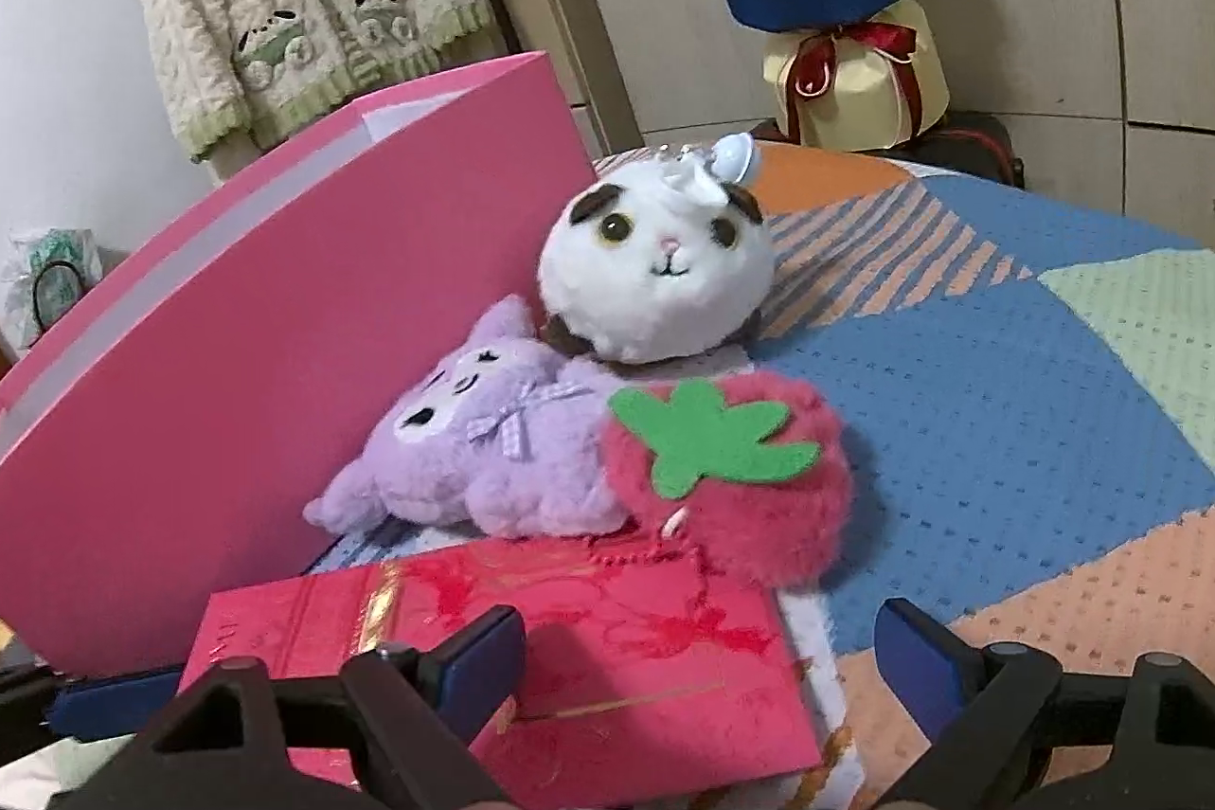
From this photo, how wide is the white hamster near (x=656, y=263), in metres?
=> 0.066
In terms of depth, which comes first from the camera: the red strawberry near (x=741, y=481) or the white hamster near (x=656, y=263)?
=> red strawberry
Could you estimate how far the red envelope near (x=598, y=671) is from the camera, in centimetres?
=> 15.4
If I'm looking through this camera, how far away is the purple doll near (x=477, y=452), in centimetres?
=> 19.7
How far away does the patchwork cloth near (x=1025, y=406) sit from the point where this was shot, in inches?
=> 7.9
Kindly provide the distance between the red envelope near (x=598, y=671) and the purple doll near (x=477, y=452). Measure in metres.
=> 0.077
